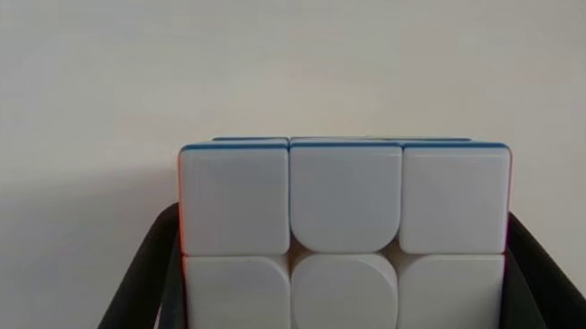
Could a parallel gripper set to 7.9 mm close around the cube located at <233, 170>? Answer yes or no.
No
